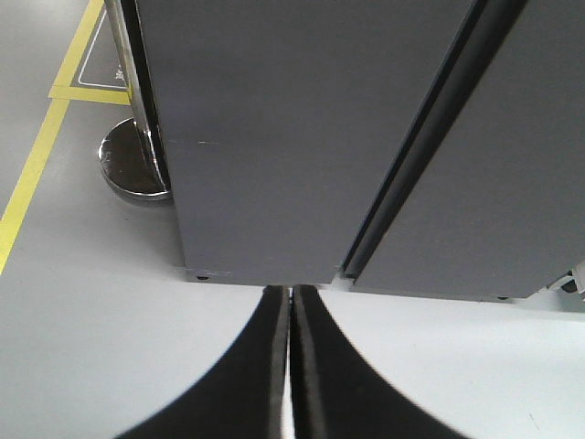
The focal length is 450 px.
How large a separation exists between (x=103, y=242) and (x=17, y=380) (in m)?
0.331

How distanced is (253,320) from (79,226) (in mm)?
1029

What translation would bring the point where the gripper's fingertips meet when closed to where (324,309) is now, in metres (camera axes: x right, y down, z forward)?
(0.007, -0.007, -0.020)

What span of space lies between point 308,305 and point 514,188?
801 mm

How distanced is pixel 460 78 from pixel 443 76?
24 mm

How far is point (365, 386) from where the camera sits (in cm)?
7.3

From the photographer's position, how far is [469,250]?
0.858 meters

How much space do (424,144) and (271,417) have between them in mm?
714

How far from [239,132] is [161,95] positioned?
0.142 m

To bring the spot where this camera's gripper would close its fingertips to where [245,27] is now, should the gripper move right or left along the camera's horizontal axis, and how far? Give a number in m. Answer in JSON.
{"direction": "left", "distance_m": 0.060}

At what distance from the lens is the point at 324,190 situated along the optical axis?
73.3 centimetres

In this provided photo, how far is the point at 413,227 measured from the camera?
77.2 centimetres

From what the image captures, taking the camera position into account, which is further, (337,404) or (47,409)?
(47,409)

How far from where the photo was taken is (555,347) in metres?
1.007

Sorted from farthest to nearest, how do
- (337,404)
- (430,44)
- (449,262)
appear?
(449,262)
(430,44)
(337,404)

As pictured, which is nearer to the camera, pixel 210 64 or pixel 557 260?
pixel 210 64

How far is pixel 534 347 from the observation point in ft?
3.305

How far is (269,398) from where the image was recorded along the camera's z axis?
2.68 inches

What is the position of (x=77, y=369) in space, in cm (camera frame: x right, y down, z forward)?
(-45.5, 34.5, 95.4)

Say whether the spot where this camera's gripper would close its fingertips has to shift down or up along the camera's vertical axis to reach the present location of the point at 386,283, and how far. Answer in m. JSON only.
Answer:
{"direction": "down", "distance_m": 0.123}

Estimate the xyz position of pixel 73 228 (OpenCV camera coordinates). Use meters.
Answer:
(-0.505, 0.053, 1.039)

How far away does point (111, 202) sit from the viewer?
3.170 ft

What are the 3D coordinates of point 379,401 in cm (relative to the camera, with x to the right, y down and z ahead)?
(1.3, 2.9, 6.8)

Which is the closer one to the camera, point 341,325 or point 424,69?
point 424,69

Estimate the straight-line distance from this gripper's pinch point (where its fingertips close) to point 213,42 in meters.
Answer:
0.528

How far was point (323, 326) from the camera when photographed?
0.093 m

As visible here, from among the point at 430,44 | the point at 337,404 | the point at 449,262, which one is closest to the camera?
the point at 337,404
